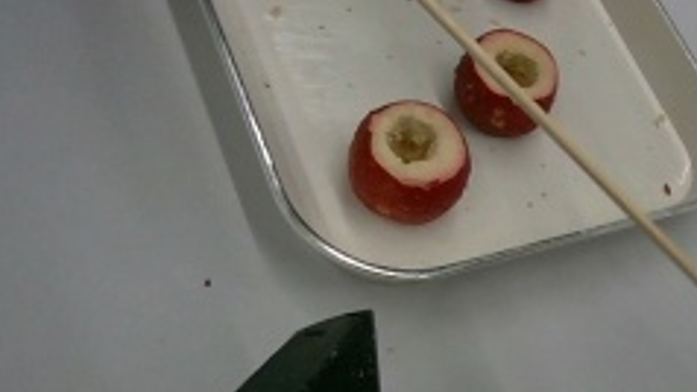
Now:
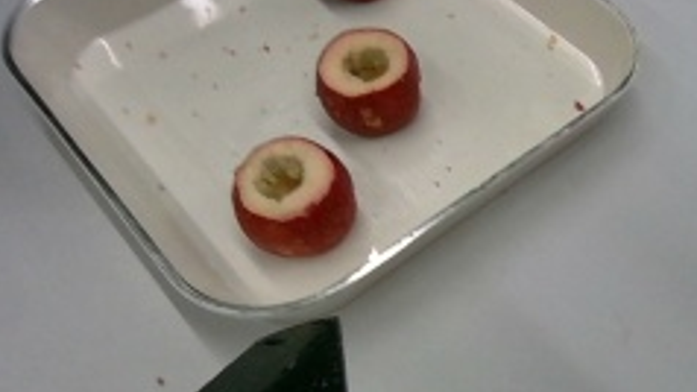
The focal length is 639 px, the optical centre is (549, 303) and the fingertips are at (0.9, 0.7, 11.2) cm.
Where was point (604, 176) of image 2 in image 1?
[668, 263]
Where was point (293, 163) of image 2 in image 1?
[423, 131]
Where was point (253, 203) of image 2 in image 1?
[381, 154]
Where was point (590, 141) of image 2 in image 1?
[665, 227]
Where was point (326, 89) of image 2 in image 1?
[473, 73]
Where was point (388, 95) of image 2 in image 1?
[526, 107]
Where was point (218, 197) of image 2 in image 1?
[323, 123]
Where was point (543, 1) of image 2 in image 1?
[667, 82]
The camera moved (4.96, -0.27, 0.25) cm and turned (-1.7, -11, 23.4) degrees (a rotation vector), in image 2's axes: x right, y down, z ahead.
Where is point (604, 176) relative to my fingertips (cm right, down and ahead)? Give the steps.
Match in image 1: (668, 263)
Lens distortion: small
Corrected for the turn = (668, 263) rotated by (1.7, 11, -23.4) degrees = (767, 170)
Disparity in x = 767 - 604 = 163 px
Pixels from centre = 767 - 549 = 218 px
Depth = (focal length · move right - pixels from centre · move ahead) / disparity = (639 · 4.96 - 218 · 0.25) / 163 = (3169.44 - 54.5) / 163 = 3114.94 / 163 = 19.1 cm
Right of the camera = (x - centre x) · depth / focal length = (604 - 549) · 19.1 / 639 = 1.6 cm
Down from the camera = (y - centre y) · depth / focal length = (176 - 303) · 19.1 / 639 = -3.8 cm
Offset = (right, down, depth) - fingertips = (1.6, -3.8, 19.1) - (0.9, 0.7, 11.2) = (0.7, -4.5, 7.9) cm
Between the fingers? no
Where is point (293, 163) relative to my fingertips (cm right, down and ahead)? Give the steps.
Match in image 1: (423, 131)
Lens distortion: small
Corrected for the turn = (423, 131) rotated by (1.7, 11, -23.4) degrees = (483, 155)
Disparity in x = 483 - 293 = 190 px
Pixels from centre = 483 - 549 = -66 px
Depth = (focal length · move right - pixels from centre · move ahead) / disparity = (639 · 4.96 - (-66) · 0.25) / 190 = (3169.44 - (-16.5)) / 190 = 3185.94 / 190 = 16.8 cm
Right of the camera = (x - centre x) · depth / focal length = (293 - 549) · 16.8 / 639 = -6.7 cm
Down from the camera = (y - centre y) · depth / focal length = (163 - 303) · 16.8 / 639 = -3.7 cm
Offset = (right, down, depth) - fingertips = (-6.7, -3.7, 16.8) - (0.9, 0.7, 11.2) = (-7.6, -4.4, 5.6) cm
Between the fingers? no
